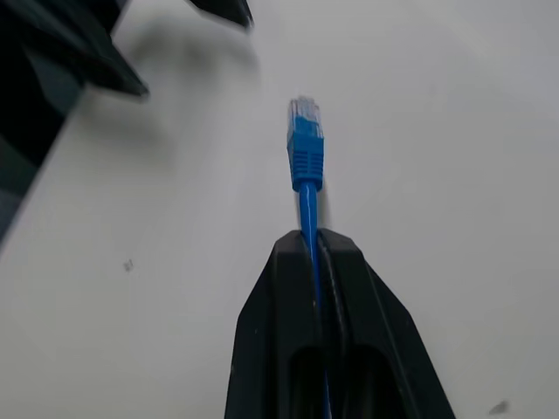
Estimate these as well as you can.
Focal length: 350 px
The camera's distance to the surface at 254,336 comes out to 6 centimetres.
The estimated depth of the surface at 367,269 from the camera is 7 centimetres.
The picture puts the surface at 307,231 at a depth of 10 centimetres.
